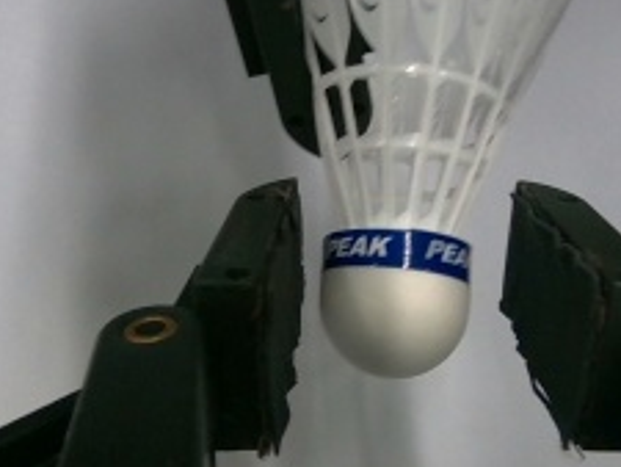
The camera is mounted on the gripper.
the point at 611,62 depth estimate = 8 in.
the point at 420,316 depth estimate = 3 in.
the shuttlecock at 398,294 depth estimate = 3 in.
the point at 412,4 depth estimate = 3 in.
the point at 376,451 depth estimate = 7 in.
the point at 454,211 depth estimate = 3 in.
